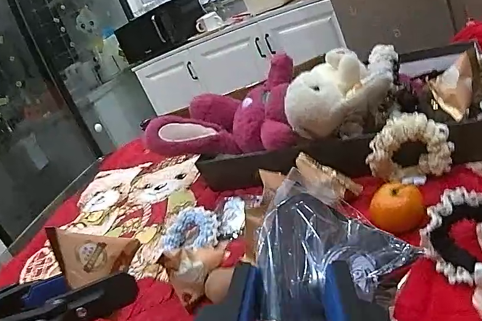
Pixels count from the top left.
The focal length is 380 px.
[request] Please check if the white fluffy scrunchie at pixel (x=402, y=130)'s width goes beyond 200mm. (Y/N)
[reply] N
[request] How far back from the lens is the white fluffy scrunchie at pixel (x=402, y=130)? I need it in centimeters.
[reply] From the lens, the white fluffy scrunchie at pixel (x=402, y=130) is about 28.6cm away.
